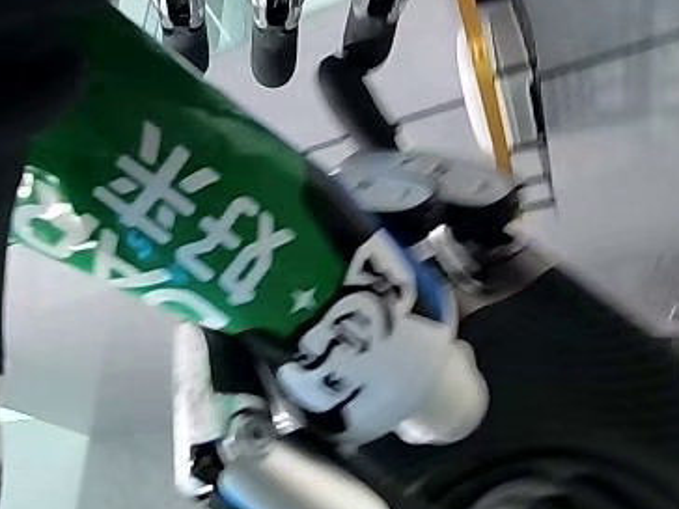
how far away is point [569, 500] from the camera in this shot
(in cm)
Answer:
Approximately 11.8 centimetres.
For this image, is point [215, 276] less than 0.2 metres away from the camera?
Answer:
yes
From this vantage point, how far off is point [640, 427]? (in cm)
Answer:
12.4 centimetres or so.
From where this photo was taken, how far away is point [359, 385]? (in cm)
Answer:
I'd estimate 13.2 centimetres.
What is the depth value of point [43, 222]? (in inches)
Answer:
That's 3.9 inches.
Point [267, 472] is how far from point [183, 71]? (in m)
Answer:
My estimate is 0.083 metres.
